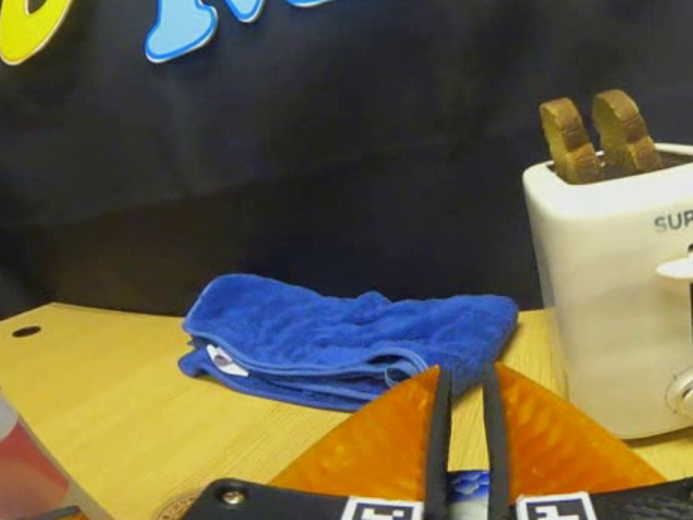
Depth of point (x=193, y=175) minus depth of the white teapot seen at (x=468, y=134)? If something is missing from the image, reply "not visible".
not visible

